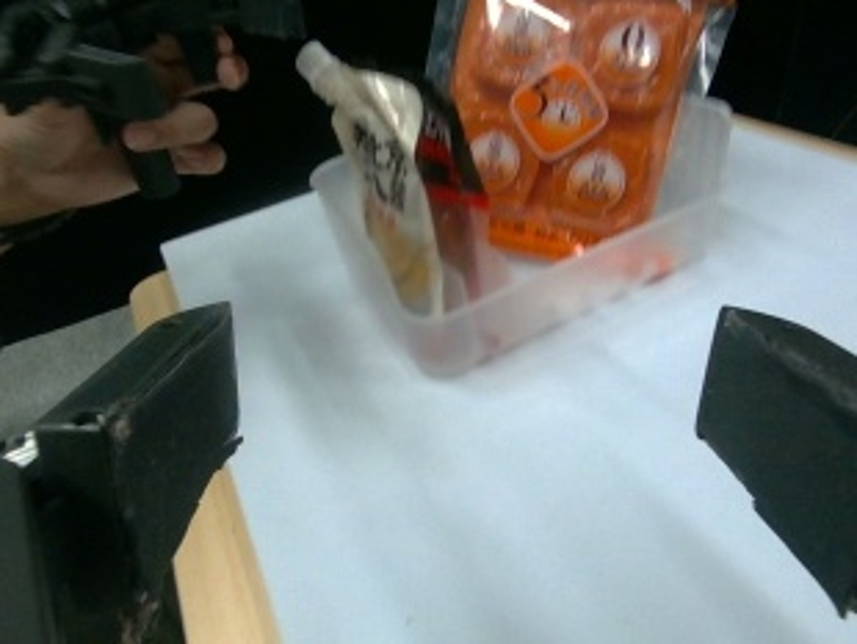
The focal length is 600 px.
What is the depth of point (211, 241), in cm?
53.7
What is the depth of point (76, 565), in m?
0.064
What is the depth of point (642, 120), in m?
0.376
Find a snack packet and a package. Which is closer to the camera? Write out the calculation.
Snack packet: at (393, 120), depth ~ 28.7 cm
Package: at (570, 59), depth ~ 37.5 cm
Compare the depths: 28.7 < 37.5
Closer to the camera: snack packet
